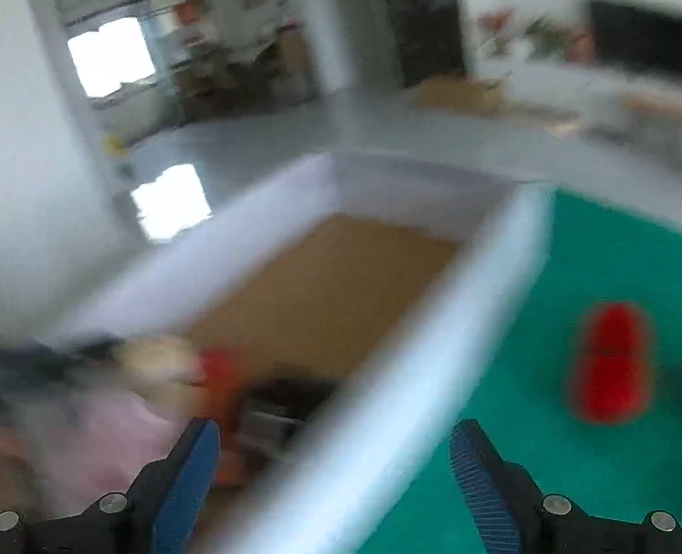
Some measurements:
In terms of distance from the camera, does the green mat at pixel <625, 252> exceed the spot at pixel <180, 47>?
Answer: No.
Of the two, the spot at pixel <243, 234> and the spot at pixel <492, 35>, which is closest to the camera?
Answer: The spot at pixel <243, 234>.
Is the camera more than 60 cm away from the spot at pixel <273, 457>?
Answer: No.
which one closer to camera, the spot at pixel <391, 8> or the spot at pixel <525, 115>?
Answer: The spot at pixel <525, 115>.
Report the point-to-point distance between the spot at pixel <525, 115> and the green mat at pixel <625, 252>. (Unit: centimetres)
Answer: 252 cm.
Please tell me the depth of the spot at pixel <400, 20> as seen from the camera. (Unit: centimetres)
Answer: 291 cm.
